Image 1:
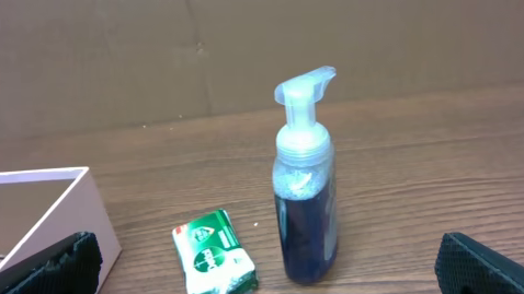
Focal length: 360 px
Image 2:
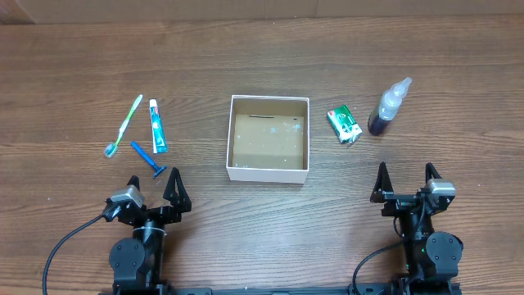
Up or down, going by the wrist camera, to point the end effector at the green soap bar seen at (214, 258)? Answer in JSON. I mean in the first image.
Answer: {"result": "down"}
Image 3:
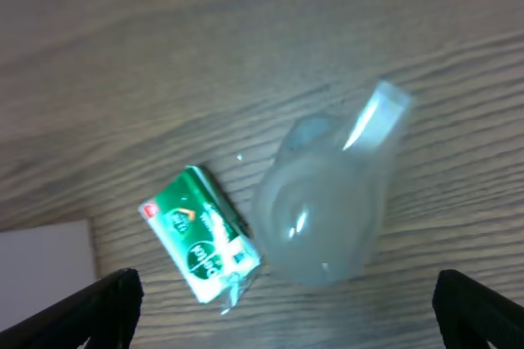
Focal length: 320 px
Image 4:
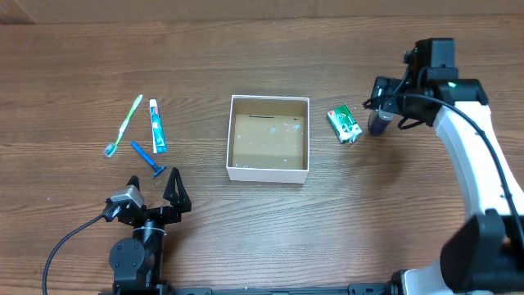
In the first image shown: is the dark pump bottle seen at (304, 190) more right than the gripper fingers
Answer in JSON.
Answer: {"result": true}
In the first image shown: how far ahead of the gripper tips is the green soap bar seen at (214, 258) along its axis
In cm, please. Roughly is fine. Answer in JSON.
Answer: {"result_cm": 16}
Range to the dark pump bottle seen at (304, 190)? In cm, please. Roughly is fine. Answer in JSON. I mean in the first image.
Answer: {"result_cm": 26}
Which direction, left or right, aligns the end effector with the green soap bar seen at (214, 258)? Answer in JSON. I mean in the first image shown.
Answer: {"result": "left"}
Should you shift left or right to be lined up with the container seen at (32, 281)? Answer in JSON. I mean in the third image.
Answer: {"result": "left"}
